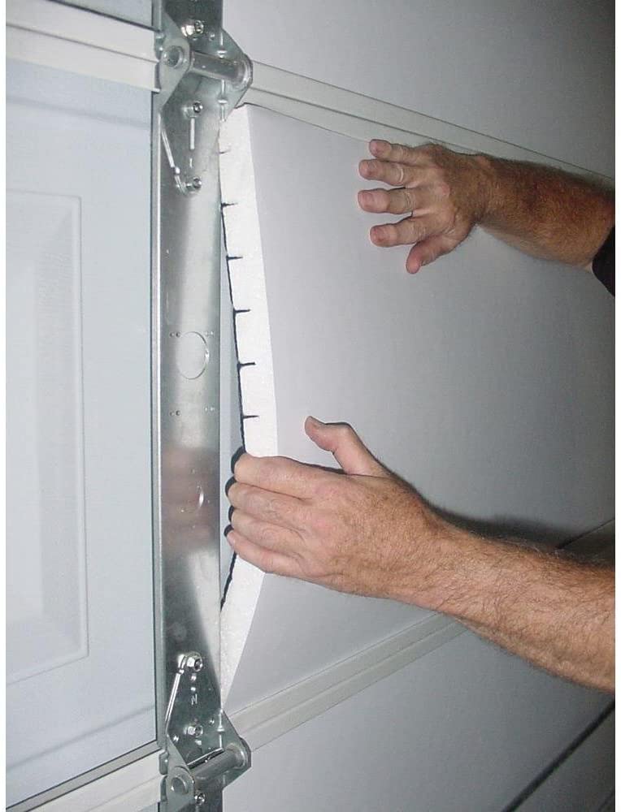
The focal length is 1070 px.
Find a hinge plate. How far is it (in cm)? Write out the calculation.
Position in the image: (198, 92)
Opposite edges: (185, 193), (200, 3)
Size in pixels = sqrt((200 - 185)**2 + (193 - 3)**2) = 191 px
Actual size ~ 14.5 cm
Distance from the camera = focal length * actual size / size in pixels = 1070 * 14.5 / 191 = 81.2 cm
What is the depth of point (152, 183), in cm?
81.3
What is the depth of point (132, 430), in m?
0.83
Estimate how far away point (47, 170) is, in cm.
75.9
